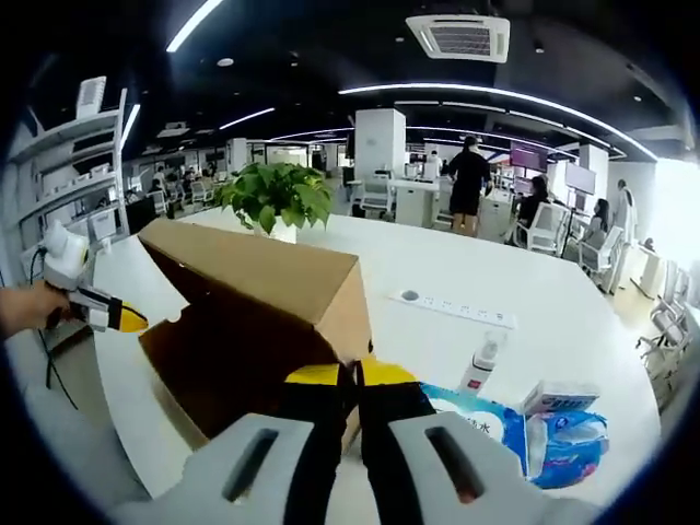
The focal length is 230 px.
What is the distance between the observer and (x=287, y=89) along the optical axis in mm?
3433

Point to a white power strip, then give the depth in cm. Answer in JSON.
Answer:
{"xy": [454, 310], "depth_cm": 44.5}

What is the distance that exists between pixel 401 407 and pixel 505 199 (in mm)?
3301

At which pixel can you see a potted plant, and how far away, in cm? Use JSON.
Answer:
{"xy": [276, 197], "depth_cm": 60.9}

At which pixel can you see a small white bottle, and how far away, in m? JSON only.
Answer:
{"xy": [481, 363], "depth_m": 0.207}

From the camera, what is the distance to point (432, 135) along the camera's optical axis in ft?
17.355

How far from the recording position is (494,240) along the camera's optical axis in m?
2.529

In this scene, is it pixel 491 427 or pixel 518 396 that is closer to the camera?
pixel 491 427

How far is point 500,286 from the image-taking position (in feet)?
1.726

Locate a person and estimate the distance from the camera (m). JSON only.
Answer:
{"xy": [470, 181], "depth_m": 2.270}

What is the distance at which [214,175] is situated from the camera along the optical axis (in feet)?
17.162

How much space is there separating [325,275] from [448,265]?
0.633m

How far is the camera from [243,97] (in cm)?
346.7

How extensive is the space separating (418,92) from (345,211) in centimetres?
302.5

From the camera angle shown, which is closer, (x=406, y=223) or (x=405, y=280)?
(x=405, y=280)

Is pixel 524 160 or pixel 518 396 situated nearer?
pixel 518 396

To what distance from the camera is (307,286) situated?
9.0 centimetres

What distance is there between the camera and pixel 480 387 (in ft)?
0.701

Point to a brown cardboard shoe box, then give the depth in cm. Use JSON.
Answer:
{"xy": [263, 279], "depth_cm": 9.6}

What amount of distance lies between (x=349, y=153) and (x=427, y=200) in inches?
129.59

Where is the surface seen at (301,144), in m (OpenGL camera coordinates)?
(-1.351, 3.105, -5.661)

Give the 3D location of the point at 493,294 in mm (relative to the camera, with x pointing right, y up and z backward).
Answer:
(355, -90, -489)
